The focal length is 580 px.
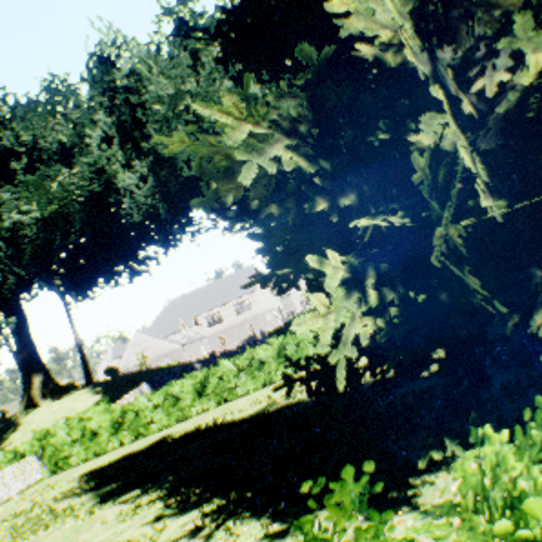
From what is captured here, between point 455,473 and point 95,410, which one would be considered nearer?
point 455,473

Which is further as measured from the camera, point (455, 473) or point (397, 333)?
point (397, 333)

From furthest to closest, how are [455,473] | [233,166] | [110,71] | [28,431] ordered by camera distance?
[28,431]
[110,71]
[233,166]
[455,473]

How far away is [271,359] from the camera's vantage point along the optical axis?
27544 millimetres

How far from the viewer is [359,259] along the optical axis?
7.83 m

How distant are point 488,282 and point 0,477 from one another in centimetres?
2655

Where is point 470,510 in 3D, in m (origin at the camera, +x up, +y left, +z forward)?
(-0.80, -0.68, 1.95)

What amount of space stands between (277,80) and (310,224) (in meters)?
3.11

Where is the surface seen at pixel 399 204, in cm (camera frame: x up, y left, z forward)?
(86, -166, 725)

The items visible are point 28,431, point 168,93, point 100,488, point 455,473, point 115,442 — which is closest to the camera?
point 455,473

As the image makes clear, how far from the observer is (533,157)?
6.45 meters

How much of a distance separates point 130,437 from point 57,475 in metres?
4.10

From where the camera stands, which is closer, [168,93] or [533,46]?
[533,46]

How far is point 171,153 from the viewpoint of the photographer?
27.0ft

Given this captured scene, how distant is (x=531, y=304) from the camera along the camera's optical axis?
23.3ft

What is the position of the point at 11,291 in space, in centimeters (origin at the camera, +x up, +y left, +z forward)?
(-163, 2247, 5376)

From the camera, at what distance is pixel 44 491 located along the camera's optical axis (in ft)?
83.9

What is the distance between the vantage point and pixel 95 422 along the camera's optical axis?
96.8 feet

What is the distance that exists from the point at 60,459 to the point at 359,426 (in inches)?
912

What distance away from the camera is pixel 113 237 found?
52.9 meters

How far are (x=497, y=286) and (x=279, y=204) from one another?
135 inches

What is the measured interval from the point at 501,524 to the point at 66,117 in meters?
61.0

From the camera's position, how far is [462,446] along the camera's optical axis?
8.51 m
